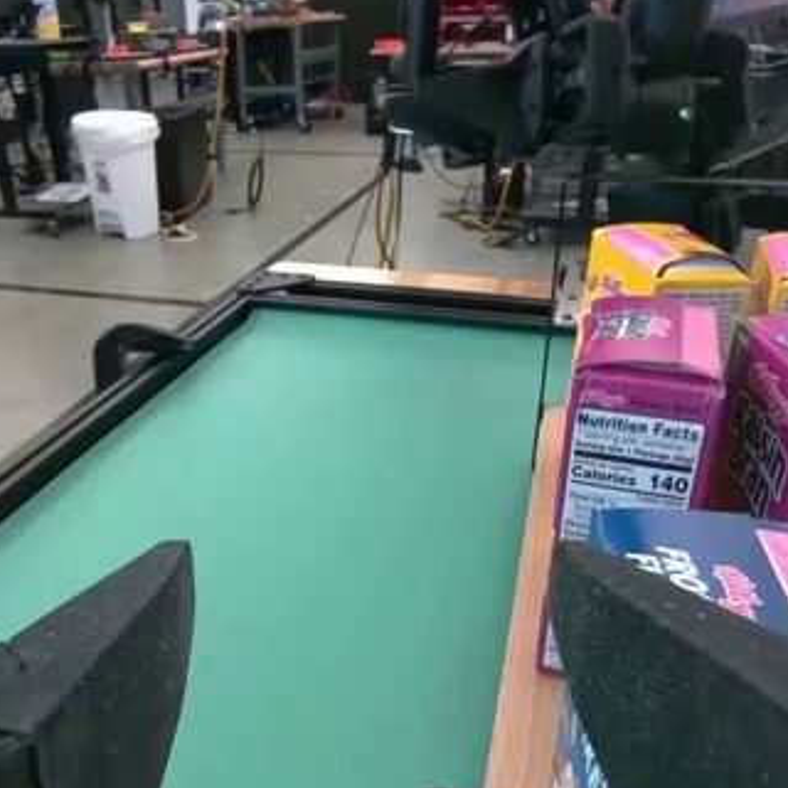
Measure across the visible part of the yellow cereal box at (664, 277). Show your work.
Actual span ≈ 7.0 cm
Edges: (589, 256), (750, 303)
Span in the image = sqrt((750 - 589)^2 + (303 - 256)^2) = 168 px
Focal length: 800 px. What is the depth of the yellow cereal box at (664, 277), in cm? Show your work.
Distance = focal length * actual span / span in the image = 800 * 7.0 / 168 = 33.3 cm
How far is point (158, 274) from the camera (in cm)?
296.9
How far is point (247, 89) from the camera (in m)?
4.229
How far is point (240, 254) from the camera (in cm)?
311.7
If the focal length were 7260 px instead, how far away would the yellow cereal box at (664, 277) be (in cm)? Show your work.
Distance = focal length * actual span / span in the image = 7260 * 7.0 / 168 = 302.5 cm
